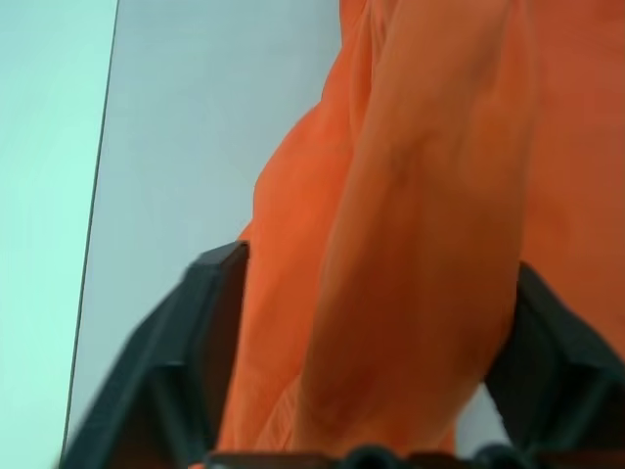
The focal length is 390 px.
Is the distance from the camera to the spot at pixel x=415, y=195 greater than the distance to the spot at pixel x=223, y=193? Answer yes or no.
Answer: No
Nearer to camera: the spot at pixel x=83, y=82, or the spot at pixel x=468, y=331?
Answer: spot at pixel x=468, y=331
Measure the spot at pixel x=92, y=329 to the spot at pixel x=165, y=144, straight line. Answer in inches. Roughly is fine. Number only.
Answer: 5
Is the spot at pixel x=364, y=295 or is the spot at pixel x=165, y=144 the farther one from the camera?
Answer: spot at pixel x=165, y=144
Does the spot at pixel x=92, y=329 lie beyond 19 in of the camera? Answer yes or no.
Answer: No
